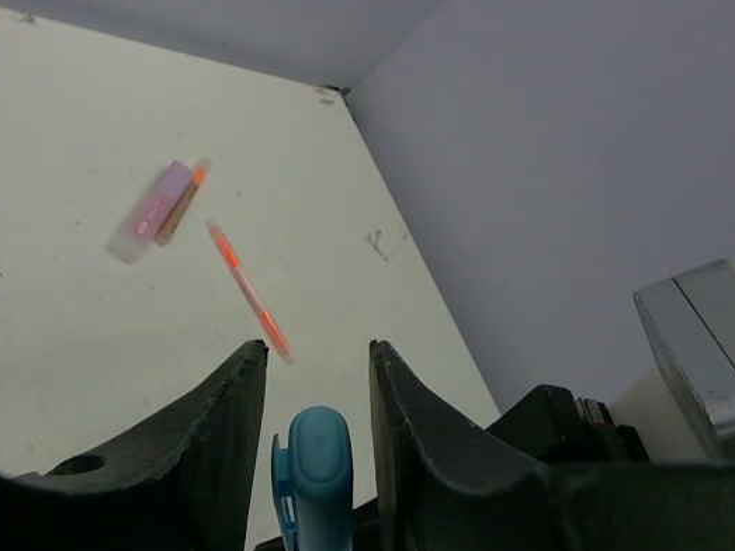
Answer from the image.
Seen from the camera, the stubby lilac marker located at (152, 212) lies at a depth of 17.7in.
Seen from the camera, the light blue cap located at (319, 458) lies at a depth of 4.4in.
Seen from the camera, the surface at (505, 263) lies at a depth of 29.9in.
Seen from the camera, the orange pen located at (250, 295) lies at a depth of 19.8in.
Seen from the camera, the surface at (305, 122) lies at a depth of 28.1in.
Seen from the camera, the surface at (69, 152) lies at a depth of 17.2in.
